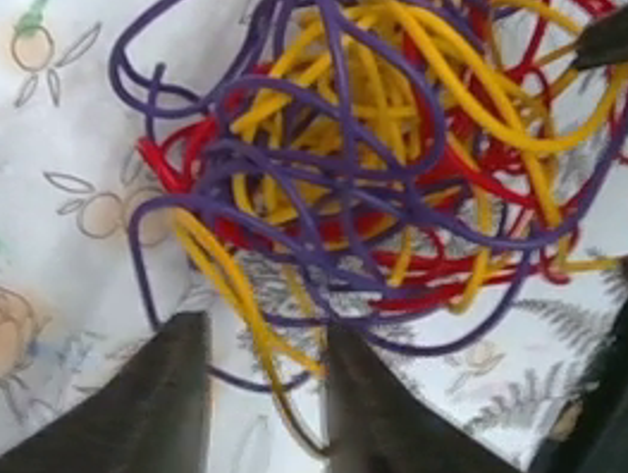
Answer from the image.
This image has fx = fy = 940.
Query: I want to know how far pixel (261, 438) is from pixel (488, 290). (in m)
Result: Straight line: 0.07m.
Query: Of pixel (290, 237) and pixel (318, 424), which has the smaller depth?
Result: Pretty sure it's pixel (290, 237).
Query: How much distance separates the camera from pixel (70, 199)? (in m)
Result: I'd say 0.19m.
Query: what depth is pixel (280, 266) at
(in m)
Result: I'd say 0.21m.
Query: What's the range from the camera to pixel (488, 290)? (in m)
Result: Maybe 0.25m.
